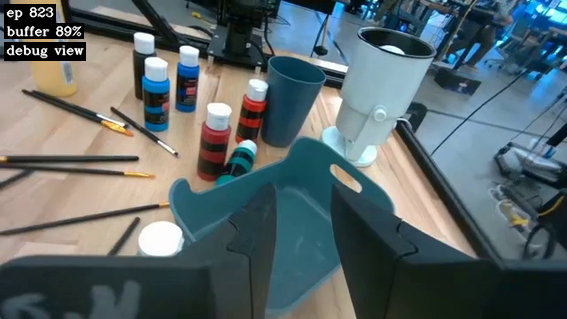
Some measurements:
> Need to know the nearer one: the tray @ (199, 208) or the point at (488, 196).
It looks like the tray @ (199, 208) is nearer.
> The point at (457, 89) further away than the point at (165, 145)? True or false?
True
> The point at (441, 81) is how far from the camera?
The camera is 3.87 metres from the point at (441, 81).
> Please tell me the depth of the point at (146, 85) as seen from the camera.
Roughly 0.37 metres.
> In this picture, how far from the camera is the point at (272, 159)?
Close to 0.44 metres.
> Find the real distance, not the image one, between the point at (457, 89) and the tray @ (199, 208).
roughly 4.48 metres
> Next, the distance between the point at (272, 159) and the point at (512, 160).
Roughly 2.87 metres in a straight line.
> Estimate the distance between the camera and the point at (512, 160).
About 2.47 metres.
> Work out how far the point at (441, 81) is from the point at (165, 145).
Estimated: 4.33 metres.
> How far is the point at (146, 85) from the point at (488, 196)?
Roughly 2.50 metres in a straight line.
